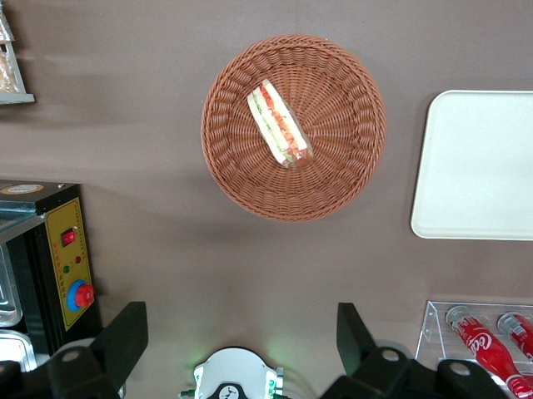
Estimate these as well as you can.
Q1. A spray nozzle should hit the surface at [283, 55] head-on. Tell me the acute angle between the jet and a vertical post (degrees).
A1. Approx. 65 degrees.

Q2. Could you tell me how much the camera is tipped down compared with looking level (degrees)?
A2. Approx. 72 degrees.

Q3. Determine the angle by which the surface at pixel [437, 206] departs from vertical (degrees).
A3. Approx. 90 degrees.

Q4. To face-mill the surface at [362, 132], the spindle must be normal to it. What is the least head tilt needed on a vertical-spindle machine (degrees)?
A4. Approx. 59 degrees.

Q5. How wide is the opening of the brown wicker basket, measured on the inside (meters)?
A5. Approx. 0.27 metres.

